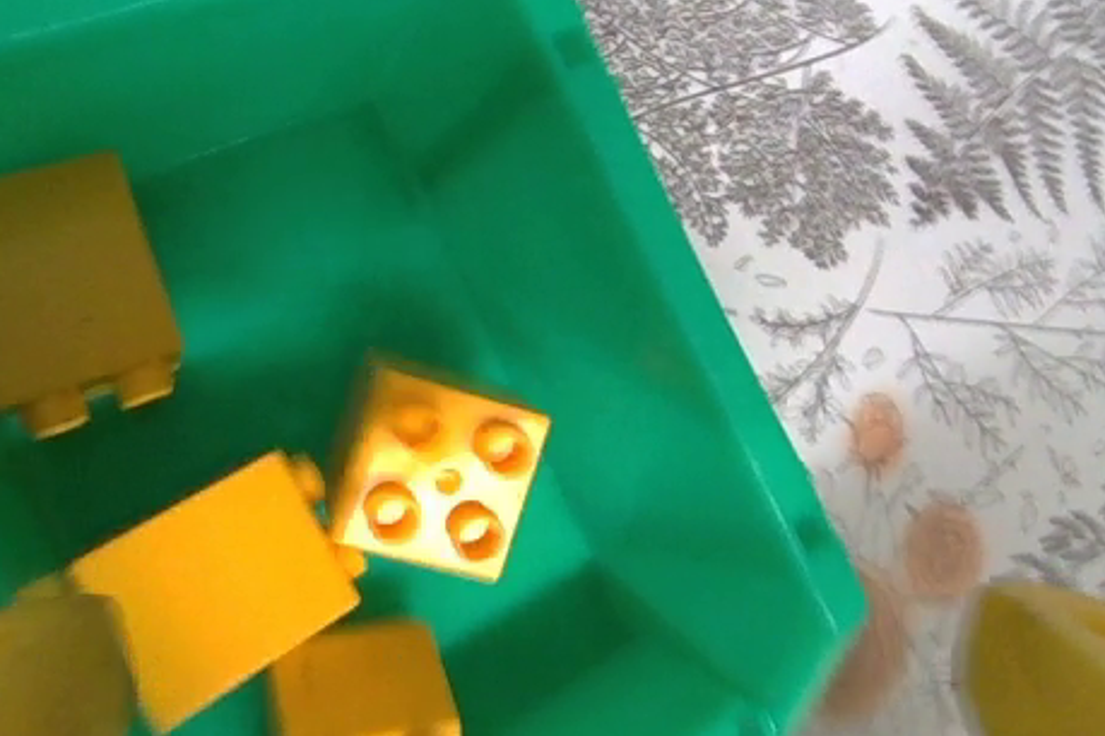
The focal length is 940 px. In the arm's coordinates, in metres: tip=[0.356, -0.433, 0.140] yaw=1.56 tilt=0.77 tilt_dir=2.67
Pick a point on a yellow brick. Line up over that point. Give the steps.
Yellow brick: at (364, 715)
Where the gripper would land: (361, 576)
Error right in the image: about 0.002 m
Error up in the image: about -0.025 m
Image right, in the arm's axes = (cos(yaw), sin(yaw)) = (cos(1.56), sin(1.56)) = (0.011, 1.000)
Image up, in the arm's axes = (-sin(yaw), cos(yaw)) = (-1.000, 0.011)
Move = error right * image right + error up * image up = 0.002 * (0.011, 1.000) + (-0.025) * (-1.000, 0.011) = (0.025, 0.002) m
Goal = tip + move = (0.356, -0.433) + (0.025, 0.002) = (0.381, -0.431) m
Length of the move = sqrt(0.025^2 + 0.002^2) = 0.025 m
Lined up before moving (within 0.02 m)? 0.025 >= 0.02, so no
